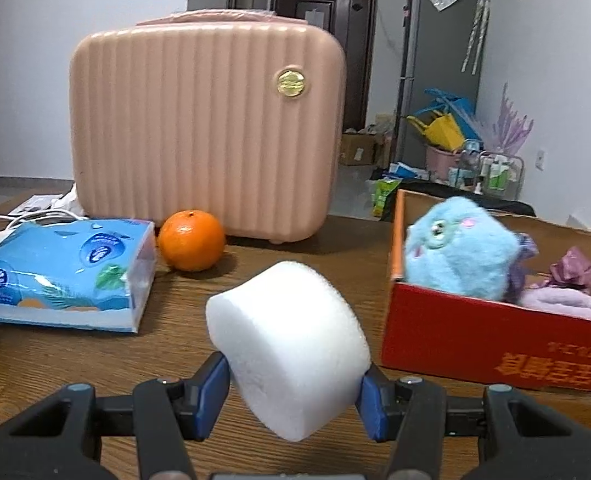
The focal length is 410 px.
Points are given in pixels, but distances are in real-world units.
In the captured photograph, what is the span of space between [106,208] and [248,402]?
1.247 feet

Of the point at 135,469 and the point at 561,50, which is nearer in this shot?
the point at 135,469

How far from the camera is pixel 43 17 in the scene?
7.596ft

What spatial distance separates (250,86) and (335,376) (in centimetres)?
32.2

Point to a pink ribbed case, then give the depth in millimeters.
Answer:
(206, 125), 394 millimeters

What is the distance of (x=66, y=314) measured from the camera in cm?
26.8

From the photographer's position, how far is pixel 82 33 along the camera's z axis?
2.353 metres

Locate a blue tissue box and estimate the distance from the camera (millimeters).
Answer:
(69,272), 270 millimeters

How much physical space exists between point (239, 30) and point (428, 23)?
8.854ft

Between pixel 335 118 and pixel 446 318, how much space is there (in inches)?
8.94

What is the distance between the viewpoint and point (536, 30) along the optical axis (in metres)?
1.605

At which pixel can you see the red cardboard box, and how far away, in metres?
[529, 350], 0.241 metres

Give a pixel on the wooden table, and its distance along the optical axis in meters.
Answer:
(18, 378), 0.226 meters

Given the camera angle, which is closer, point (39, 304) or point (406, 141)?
point (39, 304)

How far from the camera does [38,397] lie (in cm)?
21.5

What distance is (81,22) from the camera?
91.27 inches

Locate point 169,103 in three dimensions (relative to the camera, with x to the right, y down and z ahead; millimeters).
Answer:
(-128, -140, 389)

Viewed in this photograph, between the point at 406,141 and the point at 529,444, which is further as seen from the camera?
the point at 406,141

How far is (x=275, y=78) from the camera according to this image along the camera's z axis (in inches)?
14.53

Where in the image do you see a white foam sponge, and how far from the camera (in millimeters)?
(287, 342), 115 millimeters

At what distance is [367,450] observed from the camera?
0.211m

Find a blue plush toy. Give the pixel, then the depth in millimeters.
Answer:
(458, 246), 263 millimeters

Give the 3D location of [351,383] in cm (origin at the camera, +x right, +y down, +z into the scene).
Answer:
(1.8, 4.5, 12.3)
